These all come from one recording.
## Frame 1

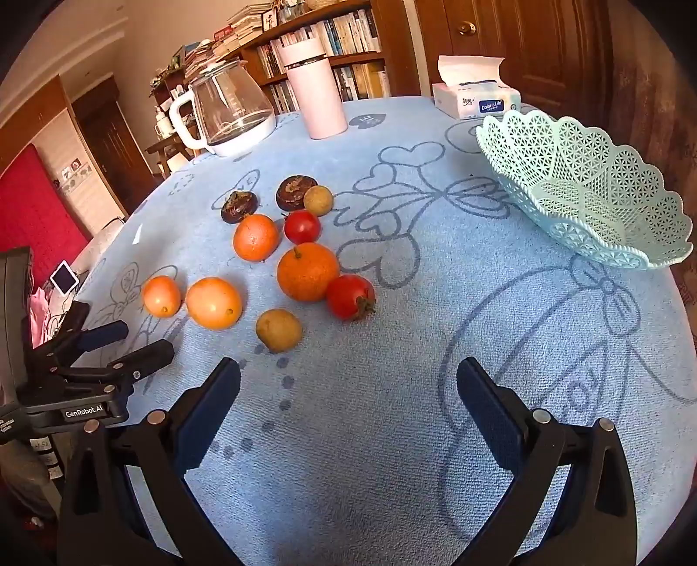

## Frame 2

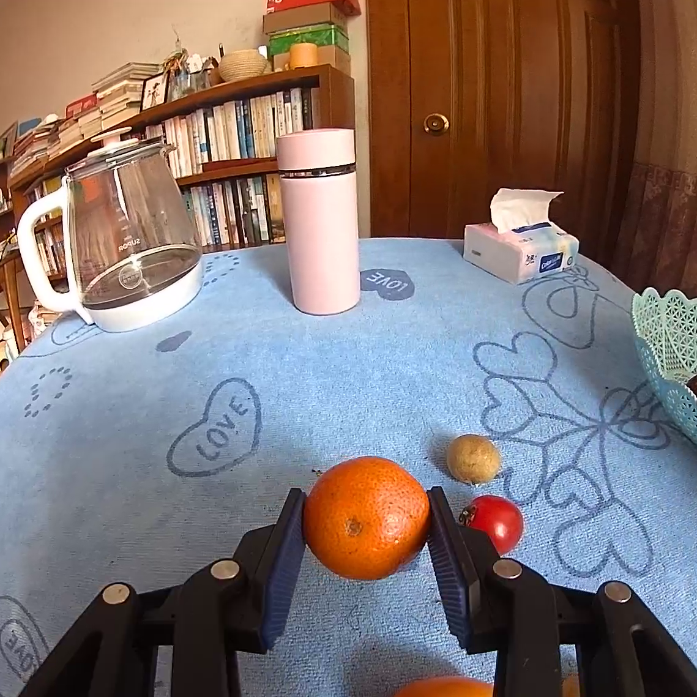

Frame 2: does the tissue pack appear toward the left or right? Right
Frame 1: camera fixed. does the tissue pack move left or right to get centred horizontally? Left
